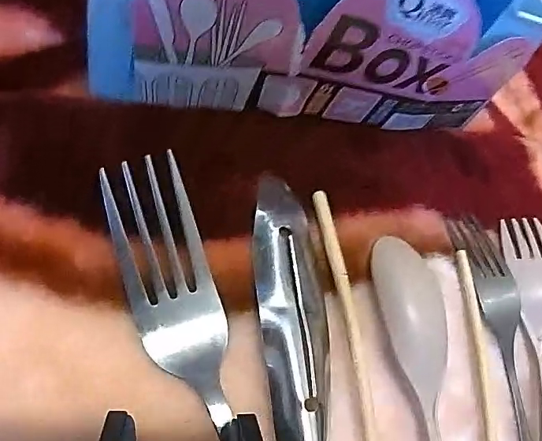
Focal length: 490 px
Which of these two is further from the camera: the spot at pixel (x=173, y=177), the spot at pixel (x=465, y=181)? Reply in plain English. -> Seen from the camera, of the spot at pixel (x=173, y=177) and the spot at pixel (x=465, y=181) the further one is the spot at pixel (x=465, y=181).
Compare the depth of the spot at pixel (x=39, y=391) and the spot at pixel (x=335, y=63). Which is farther? Reply in plain English. -> Comparing how far the spot at pixel (x=39, y=391) and the spot at pixel (x=335, y=63) are from the camera, the farther is the spot at pixel (x=335, y=63).
What's the z-distance of the spot at pixel (x=172, y=109) from the camera? In centimetres, please. Roughly is fine. Reply in plain English. -> The camera is separated from the spot at pixel (x=172, y=109) by 17cm.
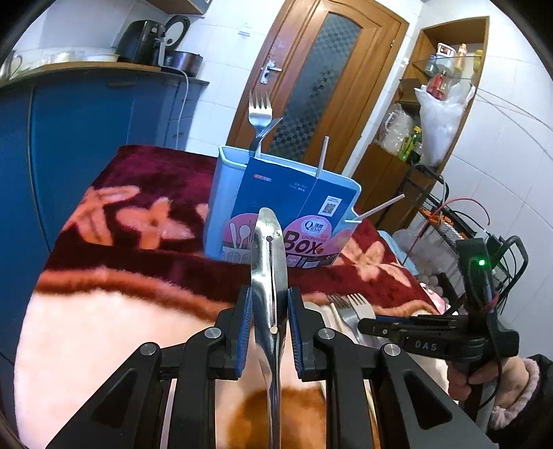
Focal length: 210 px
Which of these two is further from the camera: the spot at pixel (x=336, y=289), the spot at pixel (x=314, y=333)? Reply in plain English. -> Seen from the camera, of the spot at pixel (x=336, y=289) and the spot at pixel (x=314, y=333) the further one is the spot at pixel (x=336, y=289).
Compare the depth of the spot at pixel (x=189, y=309) and the spot at pixel (x=197, y=103). Which is farther? Reply in plain English. -> Comparing how far the spot at pixel (x=189, y=309) and the spot at pixel (x=197, y=103) are from the camera, the farther is the spot at pixel (x=197, y=103).
What's the z-distance of the spot at pixel (x=245, y=407) from the camera? In centimetres, please. Roughly is fine. Reply in plain English. -> The camera is separated from the spot at pixel (x=245, y=407) by 11cm.
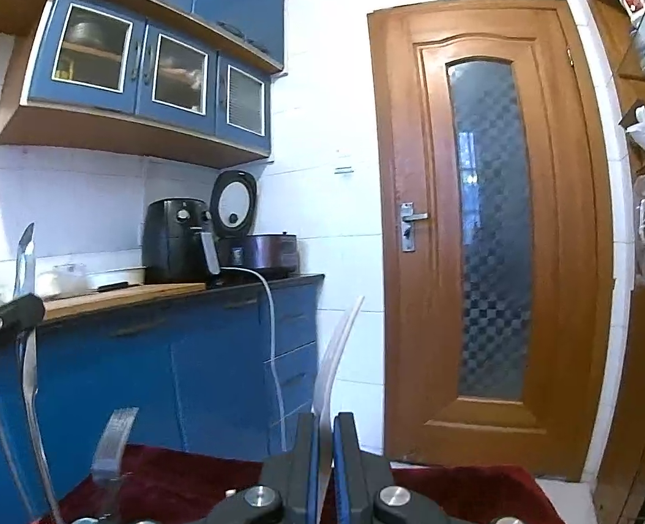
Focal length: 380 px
Which of these two is further from the camera: the spot at pixel (x=484, y=41), the spot at pixel (x=79, y=72)? Reply in plain English. -> Seen from the camera, of the spot at pixel (x=484, y=41) and the spot at pixel (x=79, y=72) the further one is the spot at pixel (x=484, y=41).
Compare the depth of the spot at pixel (x=279, y=371) and the spot at pixel (x=21, y=222). Which is farther? Reply in plain English. -> Comparing how far the spot at pixel (x=279, y=371) and the spot at pixel (x=21, y=222) are from the camera, the farther is the spot at pixel (x=279, y=371).
What's the z-distance of the spot at pixel (x=210, y=136) from the camera? In centimetres, please. Roughly is fine. Reply in plain English. -> The camera is separated from the spot at pixel (x=210, y=136) by 129cm.
